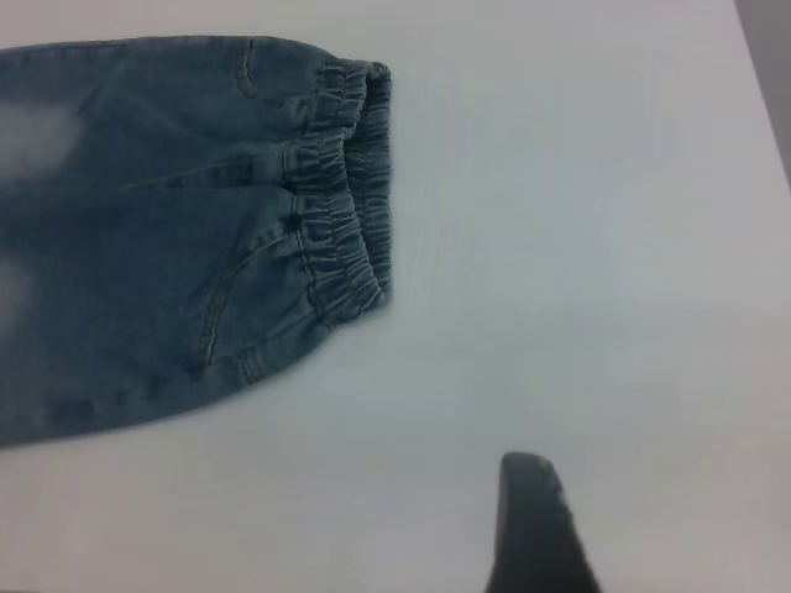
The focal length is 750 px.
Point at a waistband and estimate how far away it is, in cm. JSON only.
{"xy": [341, 187], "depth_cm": 54.3}
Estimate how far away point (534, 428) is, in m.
0.43
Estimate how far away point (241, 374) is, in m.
0.47
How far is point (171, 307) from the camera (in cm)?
50.1
